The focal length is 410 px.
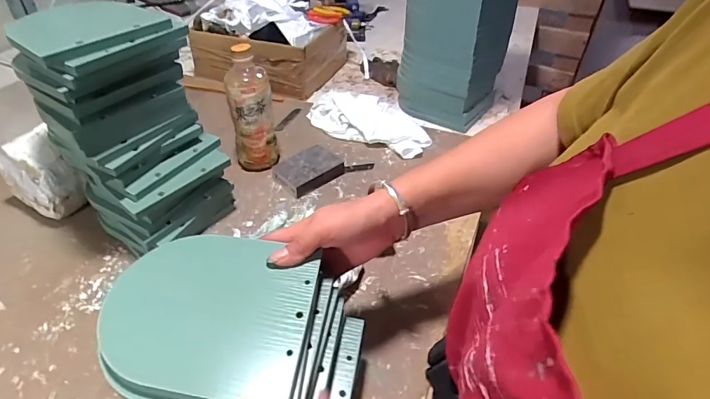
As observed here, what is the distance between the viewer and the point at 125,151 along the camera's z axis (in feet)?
1.54

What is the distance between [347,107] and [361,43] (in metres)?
0.44

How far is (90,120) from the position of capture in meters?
0.43

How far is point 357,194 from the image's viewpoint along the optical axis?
0.65 metres

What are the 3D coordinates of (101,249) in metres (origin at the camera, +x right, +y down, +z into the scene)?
(-0.358, 0.071, 0.547)

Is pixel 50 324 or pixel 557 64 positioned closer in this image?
pixel 50 324

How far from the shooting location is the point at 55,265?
0.52 meters

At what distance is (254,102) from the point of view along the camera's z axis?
607mm

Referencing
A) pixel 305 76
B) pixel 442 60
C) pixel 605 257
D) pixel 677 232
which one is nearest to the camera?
pixel 677 232

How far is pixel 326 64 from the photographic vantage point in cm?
98.1

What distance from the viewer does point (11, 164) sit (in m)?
0.54

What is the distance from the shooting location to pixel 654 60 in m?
0.25

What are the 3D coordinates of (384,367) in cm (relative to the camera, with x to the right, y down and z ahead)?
(2.8, 17.3, 44.6)

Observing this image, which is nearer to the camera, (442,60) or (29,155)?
(29,155)

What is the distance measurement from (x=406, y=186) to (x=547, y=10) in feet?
3.77

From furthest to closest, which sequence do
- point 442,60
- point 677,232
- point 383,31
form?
point 383,31 > point 442,60 > point 677,232

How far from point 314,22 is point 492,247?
81.2cm

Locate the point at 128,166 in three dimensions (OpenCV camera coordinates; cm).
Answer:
(-28.1, -4.1, 47.6)

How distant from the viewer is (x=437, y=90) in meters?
0.80

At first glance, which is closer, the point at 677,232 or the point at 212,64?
the point at 677,232

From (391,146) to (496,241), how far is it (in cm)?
46.6

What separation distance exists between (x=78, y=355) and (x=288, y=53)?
658mm

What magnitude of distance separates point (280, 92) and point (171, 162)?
0.45 meters
